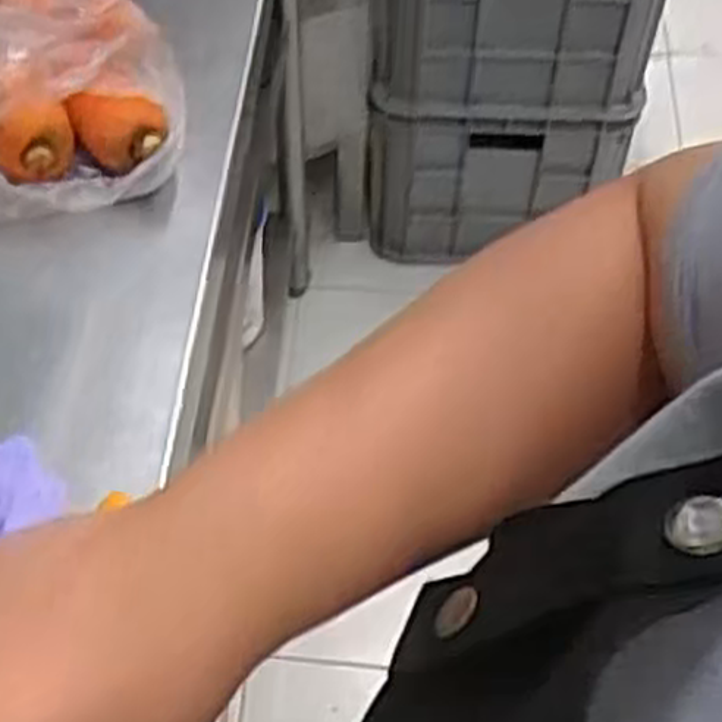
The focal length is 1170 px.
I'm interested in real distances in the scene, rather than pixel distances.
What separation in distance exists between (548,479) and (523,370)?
35 millimetres

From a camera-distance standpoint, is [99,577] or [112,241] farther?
[112,241]

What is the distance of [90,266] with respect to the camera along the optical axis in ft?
2.196

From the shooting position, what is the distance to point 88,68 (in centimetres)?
63.7

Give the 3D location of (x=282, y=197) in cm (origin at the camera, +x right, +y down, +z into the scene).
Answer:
(-10.8, -22.2, 158.3)

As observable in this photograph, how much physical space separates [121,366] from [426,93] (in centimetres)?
99.3

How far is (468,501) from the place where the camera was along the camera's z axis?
35.7 centimetres

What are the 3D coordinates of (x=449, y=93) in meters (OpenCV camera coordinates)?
(0.114, -0.351, 1.546)

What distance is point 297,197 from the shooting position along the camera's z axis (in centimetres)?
160.3

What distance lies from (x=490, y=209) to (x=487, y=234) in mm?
54

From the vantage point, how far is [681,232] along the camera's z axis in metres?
0.362

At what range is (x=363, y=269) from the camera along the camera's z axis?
5.737 ft

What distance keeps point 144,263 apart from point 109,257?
0.068 ft

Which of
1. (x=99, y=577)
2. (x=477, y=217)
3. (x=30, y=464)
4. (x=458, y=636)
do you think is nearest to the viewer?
(x=458, y=636)

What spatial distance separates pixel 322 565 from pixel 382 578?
2.2cm

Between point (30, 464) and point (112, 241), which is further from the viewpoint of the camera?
point (112, 241)

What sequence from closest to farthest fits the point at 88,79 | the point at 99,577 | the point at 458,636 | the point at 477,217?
the point at 458,636 → the point at 99,577 → the point at 88,79 → the point at 477,217

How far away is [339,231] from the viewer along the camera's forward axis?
169.3cm

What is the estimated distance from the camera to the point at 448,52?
1498 millimetres

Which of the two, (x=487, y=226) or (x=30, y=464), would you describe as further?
(x=487, y=226)

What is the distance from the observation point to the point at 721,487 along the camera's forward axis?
0.248 meters

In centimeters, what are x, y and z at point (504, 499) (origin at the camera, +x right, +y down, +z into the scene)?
(4.3, 4.3, 36.4)

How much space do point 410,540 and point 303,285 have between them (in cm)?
135.4
